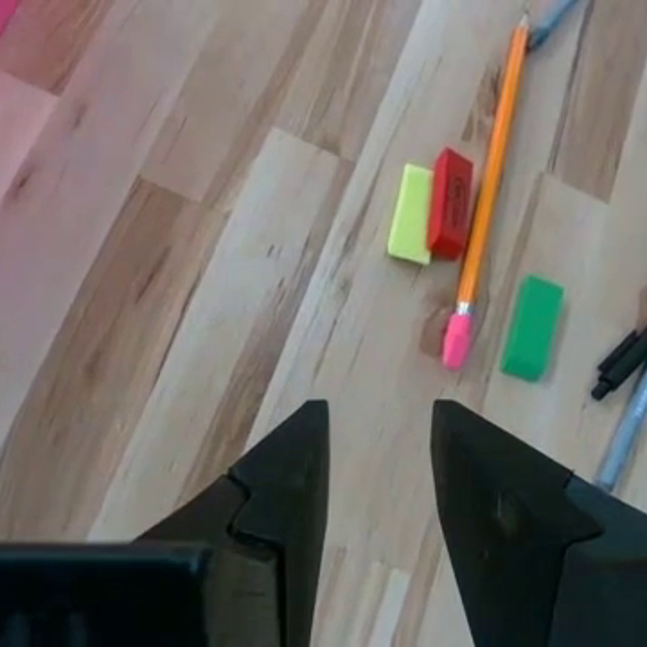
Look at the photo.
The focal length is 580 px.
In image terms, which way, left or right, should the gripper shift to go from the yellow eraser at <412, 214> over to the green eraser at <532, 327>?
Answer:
right
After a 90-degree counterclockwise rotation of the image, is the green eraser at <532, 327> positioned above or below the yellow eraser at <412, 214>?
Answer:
above
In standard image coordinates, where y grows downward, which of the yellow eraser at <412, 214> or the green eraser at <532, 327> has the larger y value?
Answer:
the green eraser
